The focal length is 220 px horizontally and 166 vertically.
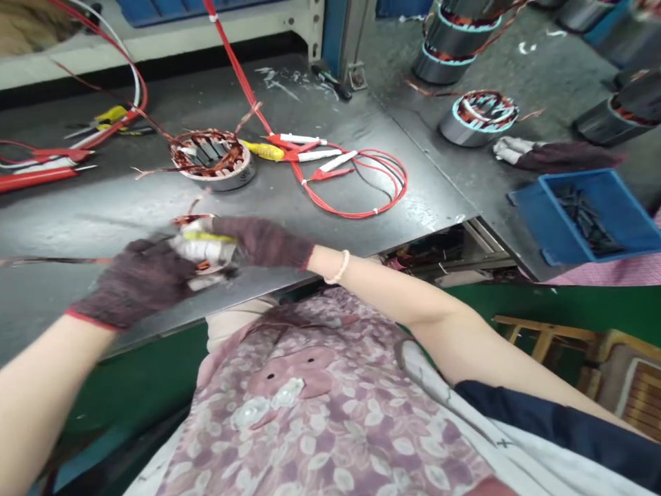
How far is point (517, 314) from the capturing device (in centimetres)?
115.5

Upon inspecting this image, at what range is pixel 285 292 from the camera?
3.091ft

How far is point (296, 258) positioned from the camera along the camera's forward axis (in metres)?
0.254

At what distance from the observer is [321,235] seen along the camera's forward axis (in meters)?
0.364

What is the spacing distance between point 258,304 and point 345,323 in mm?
214

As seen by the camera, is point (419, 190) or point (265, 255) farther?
point (419, 190)

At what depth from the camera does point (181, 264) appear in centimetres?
25.5

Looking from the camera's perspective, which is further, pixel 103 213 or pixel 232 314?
pixel 232 314

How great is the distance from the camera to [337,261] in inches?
10.77

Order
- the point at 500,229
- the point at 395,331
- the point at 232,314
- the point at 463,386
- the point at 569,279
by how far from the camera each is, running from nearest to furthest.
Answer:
the point at 463,386 → the point at 395,331 → the point at 500,229 → the point at 232,314 → the point at 569,279

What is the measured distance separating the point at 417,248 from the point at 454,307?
71.1 centimetres

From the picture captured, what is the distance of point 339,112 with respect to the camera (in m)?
0.445

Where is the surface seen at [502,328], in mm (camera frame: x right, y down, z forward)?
(813, 503, 1036)

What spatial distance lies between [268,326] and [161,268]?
0.794ft

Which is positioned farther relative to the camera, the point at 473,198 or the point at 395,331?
the point at 473,198

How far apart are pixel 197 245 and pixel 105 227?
0.282 metres

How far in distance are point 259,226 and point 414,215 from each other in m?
0.281

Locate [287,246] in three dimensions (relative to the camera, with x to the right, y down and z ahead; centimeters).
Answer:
(-5.0, -0.3, 24.9)

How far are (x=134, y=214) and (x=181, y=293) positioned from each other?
231 millimetres

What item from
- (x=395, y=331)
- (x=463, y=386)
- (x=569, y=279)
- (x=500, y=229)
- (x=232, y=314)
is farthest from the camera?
(x=569, y=279)

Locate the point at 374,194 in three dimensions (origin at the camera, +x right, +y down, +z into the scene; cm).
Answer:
(7.9, -13.0, 39.2)

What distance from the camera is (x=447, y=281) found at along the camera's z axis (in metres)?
0.664

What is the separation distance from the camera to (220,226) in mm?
230
